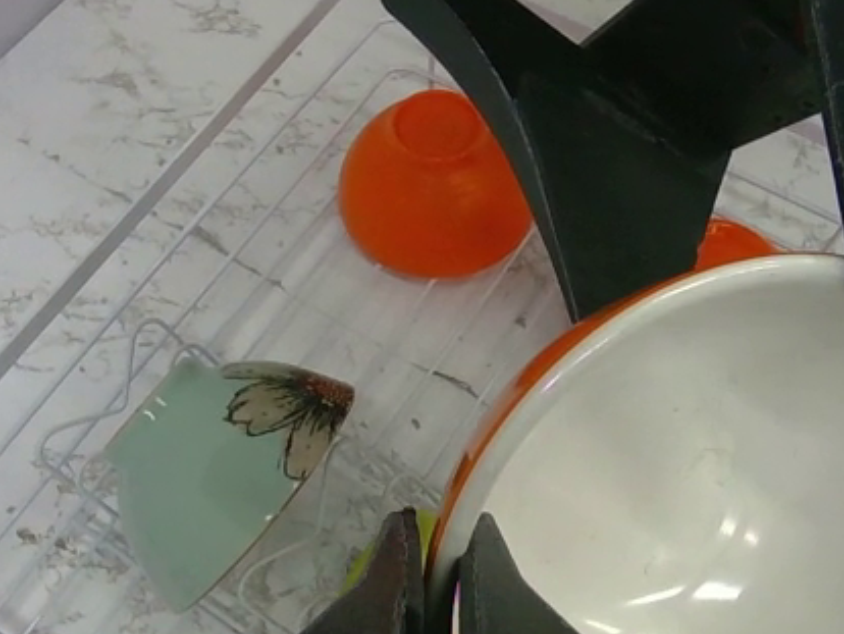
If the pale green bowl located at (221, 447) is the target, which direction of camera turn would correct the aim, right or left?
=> left
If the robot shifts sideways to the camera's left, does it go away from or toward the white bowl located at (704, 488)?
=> away from
